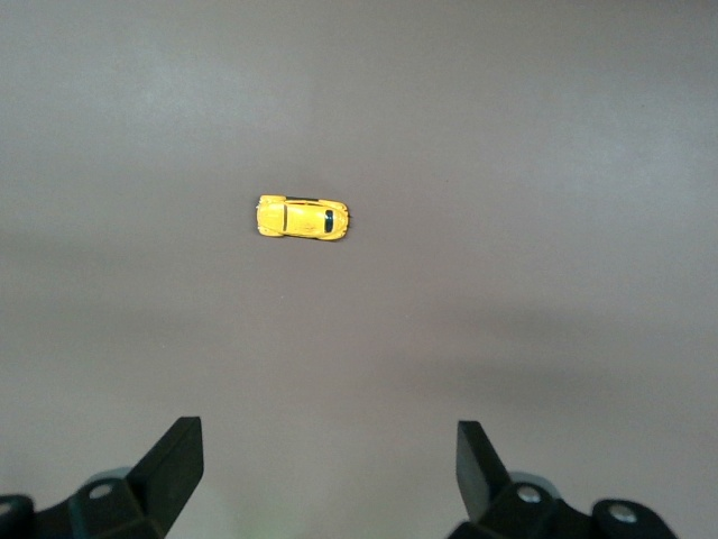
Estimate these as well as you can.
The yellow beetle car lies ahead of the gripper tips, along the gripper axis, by 0.343 m.
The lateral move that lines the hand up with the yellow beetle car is 0.075 m to the left.
